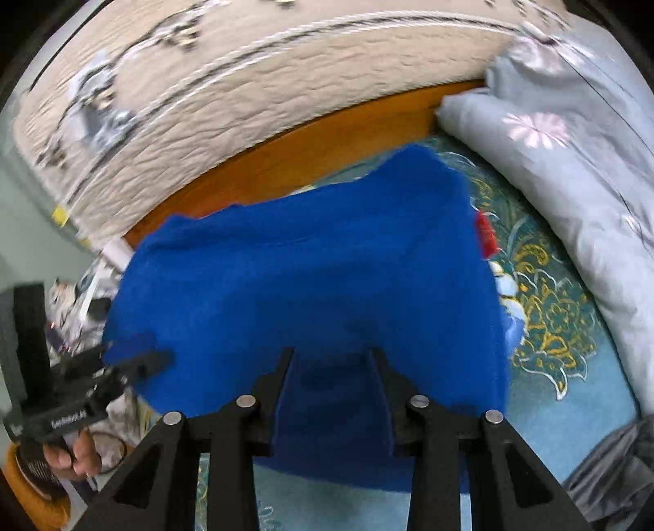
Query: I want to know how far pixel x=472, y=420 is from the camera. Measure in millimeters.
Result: Pixel x=472, y=420 is at a depth of 65 mm.
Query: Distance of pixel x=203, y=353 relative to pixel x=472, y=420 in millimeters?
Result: The Euclidean distance from pixel x=472, y=420 to pixel x=203, y=353 measures 178 mm.
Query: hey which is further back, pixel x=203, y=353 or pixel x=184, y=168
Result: As for pixel x=203, y=353 and pixel x=184, y=168, the farther away is pixel x=184, y=168.
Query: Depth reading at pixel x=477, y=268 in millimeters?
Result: Pixel x=477, y=268 appears at a camera distance of 113 mm.
